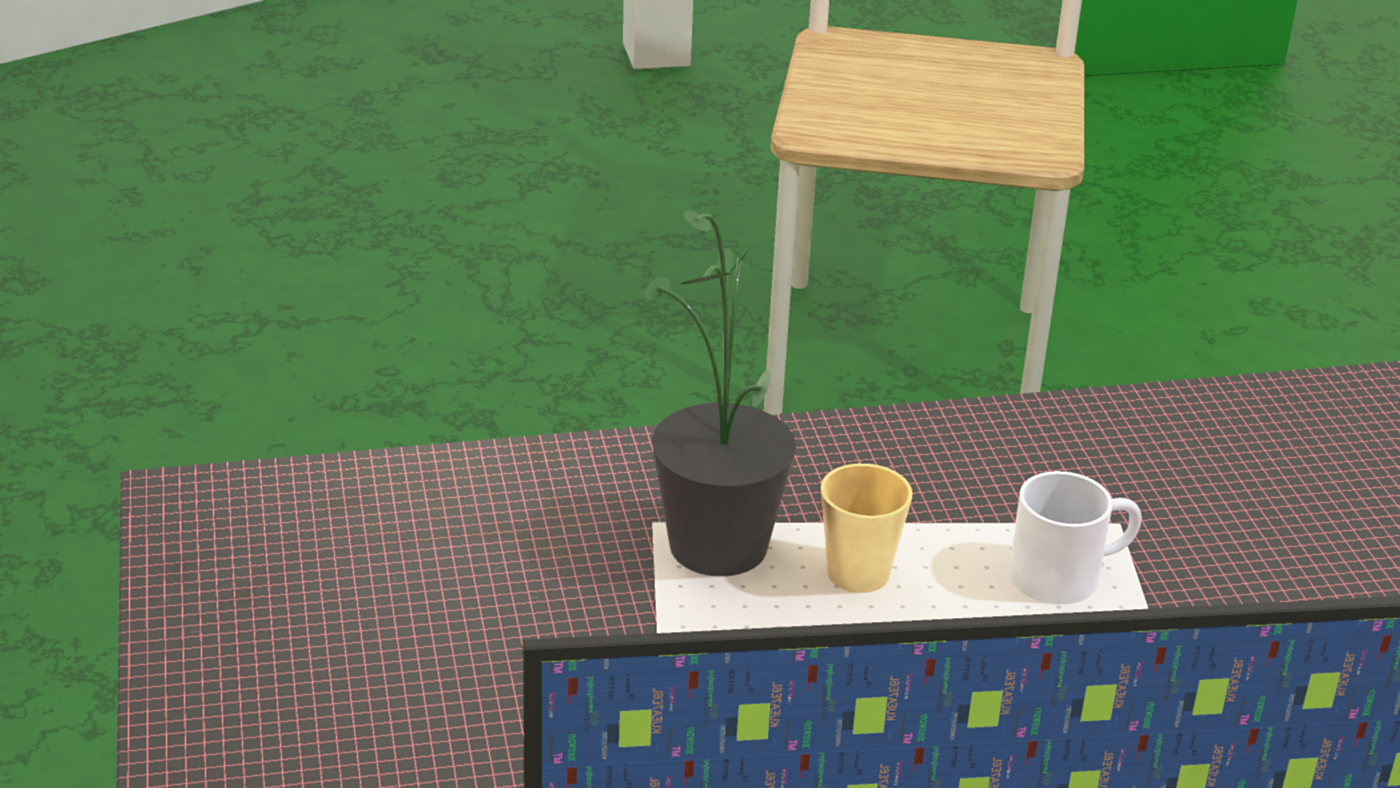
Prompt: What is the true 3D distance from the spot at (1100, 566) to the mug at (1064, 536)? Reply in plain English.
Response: Roughly 0.07 m.

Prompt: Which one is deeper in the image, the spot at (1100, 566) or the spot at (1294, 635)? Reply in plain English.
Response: The spot at (1100, 566), by depth.

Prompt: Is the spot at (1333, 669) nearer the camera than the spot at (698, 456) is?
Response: yep

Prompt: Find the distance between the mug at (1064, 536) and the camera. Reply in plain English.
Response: The depth is 1.88 m.

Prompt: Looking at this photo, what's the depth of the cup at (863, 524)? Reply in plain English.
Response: I'd say 1.86 m.

